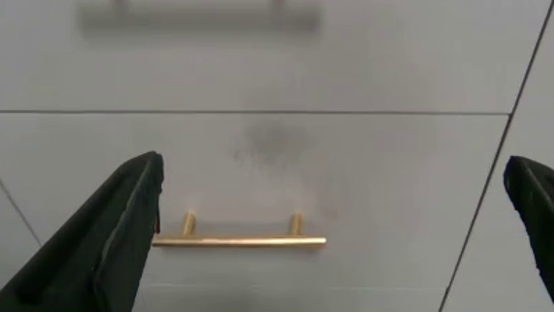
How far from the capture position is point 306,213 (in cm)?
40.2

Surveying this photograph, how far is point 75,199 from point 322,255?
0.756ft

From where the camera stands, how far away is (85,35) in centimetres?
29.0

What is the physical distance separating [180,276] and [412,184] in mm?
257

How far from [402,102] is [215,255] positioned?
0.783 feet

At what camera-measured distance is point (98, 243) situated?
0.298 ft

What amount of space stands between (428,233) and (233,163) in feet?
0.659

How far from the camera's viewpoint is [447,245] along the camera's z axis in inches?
17.14

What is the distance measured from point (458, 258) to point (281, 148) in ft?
0.775

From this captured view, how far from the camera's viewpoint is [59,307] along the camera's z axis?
7.6 centimetres

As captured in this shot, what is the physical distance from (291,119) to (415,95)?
0.089 m

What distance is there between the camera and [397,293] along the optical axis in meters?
0.497

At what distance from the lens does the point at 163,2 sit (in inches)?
10.76

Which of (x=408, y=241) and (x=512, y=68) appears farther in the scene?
(x=408, y=241)

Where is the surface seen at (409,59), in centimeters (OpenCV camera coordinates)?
(8.7, -6.3, 29.6)

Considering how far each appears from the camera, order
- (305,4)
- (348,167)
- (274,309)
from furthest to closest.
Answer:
(274,309)
(348,167)
(305,4)

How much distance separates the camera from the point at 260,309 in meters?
0.518

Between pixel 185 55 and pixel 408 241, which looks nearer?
pixel 185 55

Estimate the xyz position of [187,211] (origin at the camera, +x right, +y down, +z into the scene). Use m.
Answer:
(-0.079, 0.049, 0.402)

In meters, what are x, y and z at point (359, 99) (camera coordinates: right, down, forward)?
(0.058, -0.039, 0.319)

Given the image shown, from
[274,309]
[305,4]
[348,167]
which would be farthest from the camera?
[274,309]

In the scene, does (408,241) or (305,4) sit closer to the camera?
(305,4)

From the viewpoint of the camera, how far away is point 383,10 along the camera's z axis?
0.901ft
